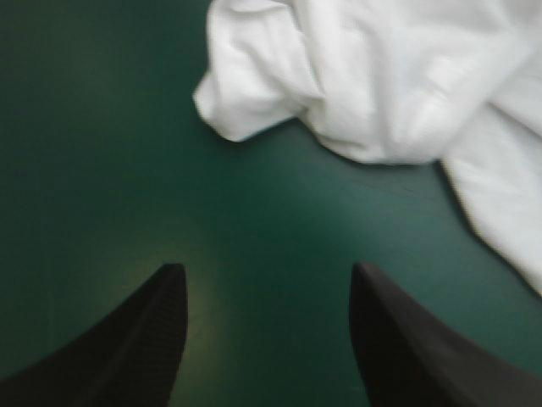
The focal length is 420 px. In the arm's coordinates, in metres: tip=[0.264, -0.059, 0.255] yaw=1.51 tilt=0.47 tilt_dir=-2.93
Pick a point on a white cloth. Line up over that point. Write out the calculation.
White cloth: pixel (394, 80)
Spot straight below the gripper: (304, 249)
Gap right in the image ≈ 0.066 m
Gap up in the image ≈ 0.115 m
Image right, in the arm's axes = (cos(yaw), sin(yaw)) = (cos(1.51), sin(1.51)) = (0.061, 0.998)
Image up, in the arm's axes = (-sin(yaw), cos(yaw)) = (-0.998, 0.061)
Move = gap right · image right + gap up · image up = 0.066 · (0.061, 0.998) + 0.115 · (-0.998, 0.061) = (-0.111, 0.073) m
Target = tip + move = (0.264, -0.059) + (-0.111, 0.073) = (0.153, 0.014) m
Distance to move = √((-0.111)² + 0.073²) = 0.133 m
Lined up before the move (within 0.02 m)? 0.133 ≥ 0.02, so no
